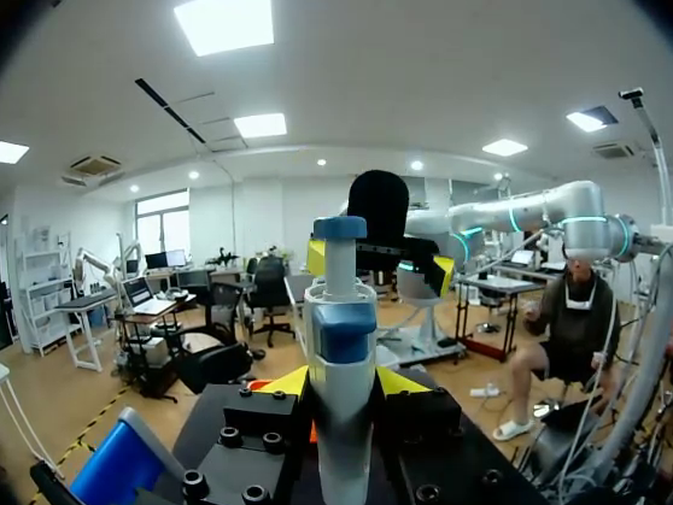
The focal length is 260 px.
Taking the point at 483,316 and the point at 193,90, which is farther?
the point at 483,316

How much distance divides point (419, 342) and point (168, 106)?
3.466 meters

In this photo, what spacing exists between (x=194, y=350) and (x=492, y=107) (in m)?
4.446

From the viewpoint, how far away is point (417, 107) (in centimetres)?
251.6

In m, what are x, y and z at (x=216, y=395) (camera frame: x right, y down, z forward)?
(-0.352, 0.408, 0.598)

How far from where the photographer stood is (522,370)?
100.8 cm

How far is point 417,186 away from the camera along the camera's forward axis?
564.3 cm

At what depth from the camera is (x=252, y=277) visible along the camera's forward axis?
250.7 centimetres

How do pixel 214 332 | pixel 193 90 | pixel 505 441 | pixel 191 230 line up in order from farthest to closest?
1. pixel 191 230
2. pixel 193 90
3. pixel 214 332
4. pixel 505 441

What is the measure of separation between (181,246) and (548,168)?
27.159ft

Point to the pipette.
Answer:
[341, 417]

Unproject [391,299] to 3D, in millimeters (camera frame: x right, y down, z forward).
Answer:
(1022, 869, 4636)

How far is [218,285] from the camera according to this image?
5.089ft

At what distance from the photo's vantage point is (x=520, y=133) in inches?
104.37

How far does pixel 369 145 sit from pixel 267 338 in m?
3.162

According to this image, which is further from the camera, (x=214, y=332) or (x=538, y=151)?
(x=538, y=151)

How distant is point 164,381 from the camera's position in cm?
174.0

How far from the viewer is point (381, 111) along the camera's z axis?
8.776ft
